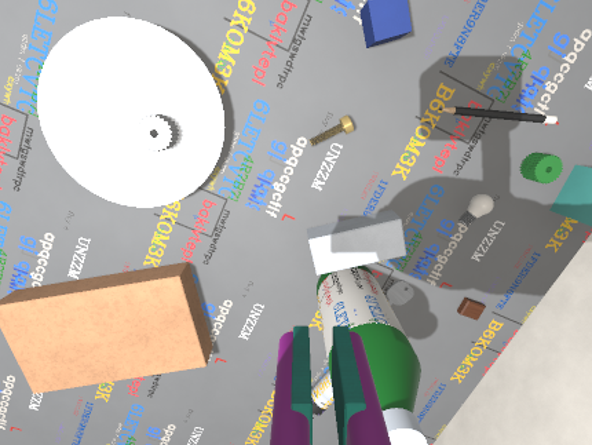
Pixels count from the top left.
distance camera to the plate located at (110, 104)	28.4 centimetres
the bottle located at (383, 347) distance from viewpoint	22.4 centimetres
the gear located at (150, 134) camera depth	27.5 centimetres
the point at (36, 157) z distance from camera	30.1 centimetres
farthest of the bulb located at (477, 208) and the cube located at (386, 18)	the bulb
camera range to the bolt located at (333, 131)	29.0 centimetres
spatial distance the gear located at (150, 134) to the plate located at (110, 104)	4.9 centimetres
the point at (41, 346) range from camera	32.8 centimetres
